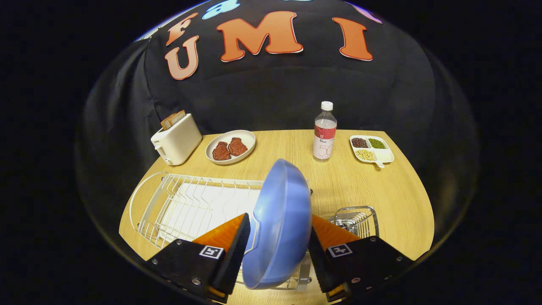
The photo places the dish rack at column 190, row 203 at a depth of 0.30 meters.
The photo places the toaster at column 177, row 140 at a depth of 0.42 meters.
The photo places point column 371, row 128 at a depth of 0.54 meters.
